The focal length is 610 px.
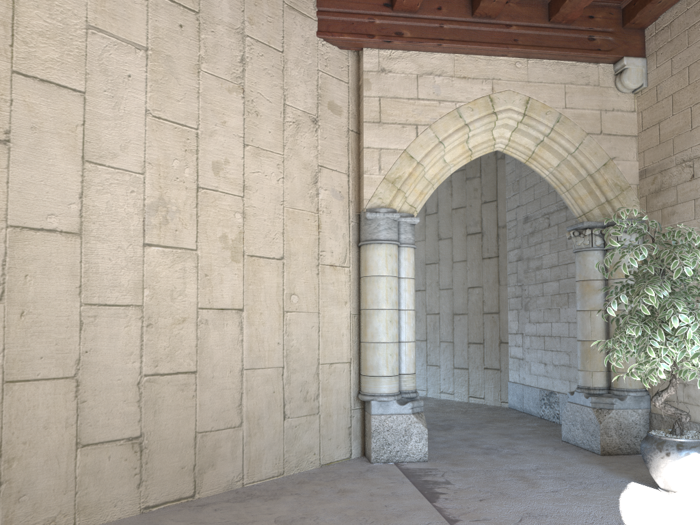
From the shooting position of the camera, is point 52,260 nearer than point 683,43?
Yes

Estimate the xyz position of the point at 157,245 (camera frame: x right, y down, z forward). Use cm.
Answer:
(-101, -24, 317)

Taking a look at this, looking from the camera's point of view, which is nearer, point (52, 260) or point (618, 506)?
point (52, 260)

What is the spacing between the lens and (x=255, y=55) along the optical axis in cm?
374

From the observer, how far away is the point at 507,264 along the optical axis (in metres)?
7.07

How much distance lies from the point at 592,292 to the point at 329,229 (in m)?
2.09

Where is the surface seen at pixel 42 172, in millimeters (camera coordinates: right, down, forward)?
(-1388, -532, 2729)

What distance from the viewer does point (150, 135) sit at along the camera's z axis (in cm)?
316

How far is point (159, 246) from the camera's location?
3175 millimetres

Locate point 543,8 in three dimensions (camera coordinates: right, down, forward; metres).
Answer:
(1.42, -2.07, 4.44)

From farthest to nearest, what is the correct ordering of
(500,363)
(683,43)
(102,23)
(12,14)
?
(500,363)
(683,43)
(102,23)
(12,14)

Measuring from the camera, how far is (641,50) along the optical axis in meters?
4.53

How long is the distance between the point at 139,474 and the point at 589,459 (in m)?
3.02

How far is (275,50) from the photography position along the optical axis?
3.87 metres

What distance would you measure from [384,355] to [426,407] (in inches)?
118

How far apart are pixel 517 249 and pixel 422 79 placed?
2949 millimetres

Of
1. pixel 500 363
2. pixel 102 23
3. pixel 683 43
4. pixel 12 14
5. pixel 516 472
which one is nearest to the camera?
pixel 12 14

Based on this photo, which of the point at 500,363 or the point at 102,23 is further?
the point at 500,363

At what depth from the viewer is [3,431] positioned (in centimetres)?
256

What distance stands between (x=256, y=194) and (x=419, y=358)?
499cm

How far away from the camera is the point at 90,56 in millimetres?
2926

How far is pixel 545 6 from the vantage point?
14.6ft

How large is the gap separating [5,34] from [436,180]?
2.89m
